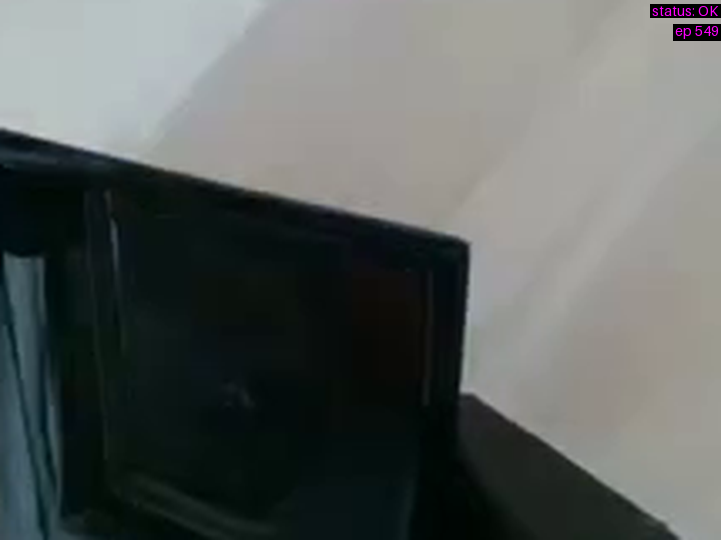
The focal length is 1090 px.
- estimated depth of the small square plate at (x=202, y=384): 10.9 centimeters
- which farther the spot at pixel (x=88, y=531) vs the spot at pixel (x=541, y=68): the spot at pixel (x=541, y=68)
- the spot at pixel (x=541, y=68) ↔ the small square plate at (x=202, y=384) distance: 9.4 centimeters
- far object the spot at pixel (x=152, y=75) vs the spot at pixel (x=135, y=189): the spot at pixel (x=152, y=75)
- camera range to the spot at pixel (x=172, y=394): 11.1 centimeters
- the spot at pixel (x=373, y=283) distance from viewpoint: 9.9 centimeters
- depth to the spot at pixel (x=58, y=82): 17.2 centimeters
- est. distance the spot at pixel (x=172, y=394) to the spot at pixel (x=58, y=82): 8.1 centimeters
